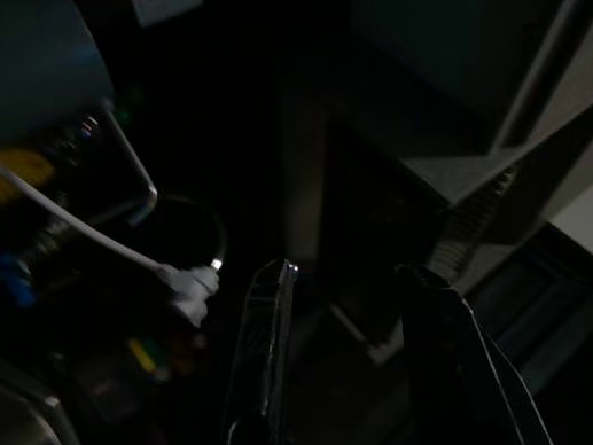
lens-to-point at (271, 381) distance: 6.9 centimeters.
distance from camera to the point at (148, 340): 79.0 centimeters.
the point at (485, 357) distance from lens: 7.2 centimeters.
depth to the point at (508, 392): 6.9 centimeters.
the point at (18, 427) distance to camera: 61.3 centimeters.
